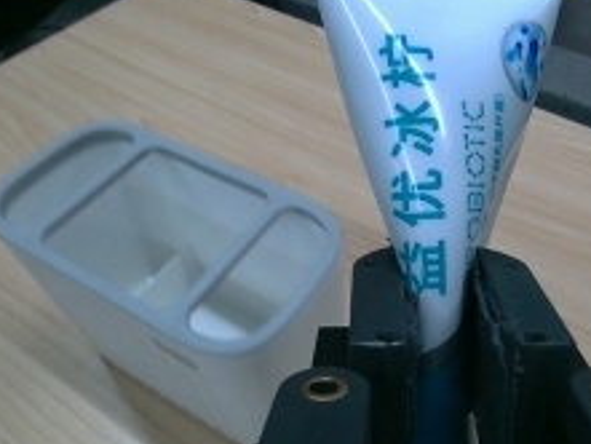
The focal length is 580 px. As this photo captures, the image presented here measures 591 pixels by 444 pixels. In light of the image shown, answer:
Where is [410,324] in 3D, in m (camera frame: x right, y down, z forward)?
(0.016, 0.014, 0.079)

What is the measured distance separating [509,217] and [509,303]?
31.1 cm

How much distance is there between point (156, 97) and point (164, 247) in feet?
0.692

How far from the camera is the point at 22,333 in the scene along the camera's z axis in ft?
1.181

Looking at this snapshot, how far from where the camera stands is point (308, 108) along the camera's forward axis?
469 mm

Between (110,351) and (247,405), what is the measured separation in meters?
0.099

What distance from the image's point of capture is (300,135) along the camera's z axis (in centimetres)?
44.8

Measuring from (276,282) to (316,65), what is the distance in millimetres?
267

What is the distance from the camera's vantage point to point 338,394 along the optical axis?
6.9 cm

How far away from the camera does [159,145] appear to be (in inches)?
10.93

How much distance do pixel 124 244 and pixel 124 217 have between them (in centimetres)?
1.7

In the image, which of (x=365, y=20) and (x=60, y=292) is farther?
(x=60, y=292)

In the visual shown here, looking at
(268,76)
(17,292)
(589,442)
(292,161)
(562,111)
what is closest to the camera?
(589,442)

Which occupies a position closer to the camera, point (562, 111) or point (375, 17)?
point (375, 17)

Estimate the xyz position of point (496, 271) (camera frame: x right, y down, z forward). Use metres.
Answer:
(0.032, 0.008, 0.090)

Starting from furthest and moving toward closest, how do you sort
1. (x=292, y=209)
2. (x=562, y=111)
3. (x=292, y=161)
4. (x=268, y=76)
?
1. (x=562, y=111)
2. (x=268, y=76)
3. (x=292, y=161)
4. (x=292, y=209)

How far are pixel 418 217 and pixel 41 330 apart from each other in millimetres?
324

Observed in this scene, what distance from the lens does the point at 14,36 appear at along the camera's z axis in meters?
1.628

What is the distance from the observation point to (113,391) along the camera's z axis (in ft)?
1.075

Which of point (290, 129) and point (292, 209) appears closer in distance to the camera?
point (292, 209)

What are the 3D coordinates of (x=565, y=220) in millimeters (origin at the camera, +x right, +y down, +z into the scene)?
(178, -1, 362)

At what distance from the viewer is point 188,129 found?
18.30 inches

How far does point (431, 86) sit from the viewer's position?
0.272 feet
